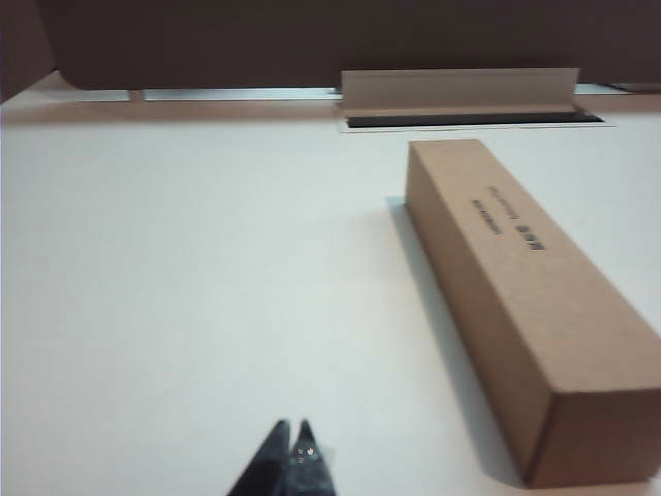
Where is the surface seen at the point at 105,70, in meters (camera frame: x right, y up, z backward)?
(-0.353, 0.270, -0.712)

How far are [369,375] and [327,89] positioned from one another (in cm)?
61.9

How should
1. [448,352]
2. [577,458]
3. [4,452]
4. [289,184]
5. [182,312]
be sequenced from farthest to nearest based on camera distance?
[289,184] → [182,312] → [448,352] → [4,452] → [577,458]

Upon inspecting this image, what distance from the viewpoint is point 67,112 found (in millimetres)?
704

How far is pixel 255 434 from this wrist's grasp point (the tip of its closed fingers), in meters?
0.170

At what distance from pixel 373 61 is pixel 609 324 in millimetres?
604

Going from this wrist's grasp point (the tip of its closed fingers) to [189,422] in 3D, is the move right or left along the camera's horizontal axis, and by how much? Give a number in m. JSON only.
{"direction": "left", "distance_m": 0.072}

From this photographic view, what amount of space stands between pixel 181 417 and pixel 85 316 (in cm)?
12.2

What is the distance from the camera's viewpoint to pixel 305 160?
1.840 feet

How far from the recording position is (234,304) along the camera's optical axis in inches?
13.34

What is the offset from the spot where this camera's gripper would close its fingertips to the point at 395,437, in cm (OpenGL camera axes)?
(3.9, -6.2, -15.5)

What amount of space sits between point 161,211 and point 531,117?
1.799ft

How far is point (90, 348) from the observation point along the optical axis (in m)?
0.301

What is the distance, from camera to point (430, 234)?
0.376 metres

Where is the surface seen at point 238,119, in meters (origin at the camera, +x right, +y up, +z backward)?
(-0.148, 0.189, -0.685)

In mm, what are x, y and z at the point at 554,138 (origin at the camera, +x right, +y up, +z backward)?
(286, 147, -628)

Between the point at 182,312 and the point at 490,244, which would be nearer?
the point at 490,244

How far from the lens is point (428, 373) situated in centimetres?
28.6

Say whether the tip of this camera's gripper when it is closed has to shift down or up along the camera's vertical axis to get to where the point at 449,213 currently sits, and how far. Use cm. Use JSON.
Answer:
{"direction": "up", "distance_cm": 6.3}

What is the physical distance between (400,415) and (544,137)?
1.652 ft

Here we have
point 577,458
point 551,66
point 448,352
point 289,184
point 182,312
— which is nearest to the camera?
point 577,458

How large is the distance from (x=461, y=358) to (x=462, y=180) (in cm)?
14.0

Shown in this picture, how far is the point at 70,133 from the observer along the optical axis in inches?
24.69

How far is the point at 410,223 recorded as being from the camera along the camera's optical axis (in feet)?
1.438

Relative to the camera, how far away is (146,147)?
0.591 m

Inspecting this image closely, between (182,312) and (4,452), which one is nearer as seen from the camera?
(4,452)

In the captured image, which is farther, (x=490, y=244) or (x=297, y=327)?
(x=297, y=327)
